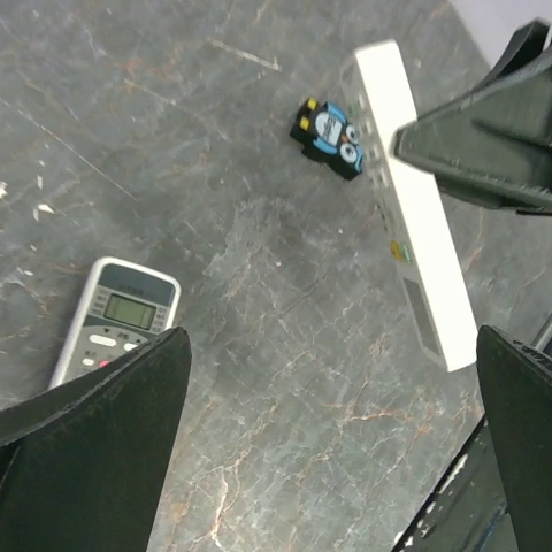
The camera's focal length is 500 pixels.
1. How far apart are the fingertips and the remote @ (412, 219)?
8.8 cm
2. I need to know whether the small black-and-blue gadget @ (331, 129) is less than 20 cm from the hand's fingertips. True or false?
False
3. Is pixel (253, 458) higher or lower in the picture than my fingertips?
Lower
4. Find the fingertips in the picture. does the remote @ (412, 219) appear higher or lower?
Higher
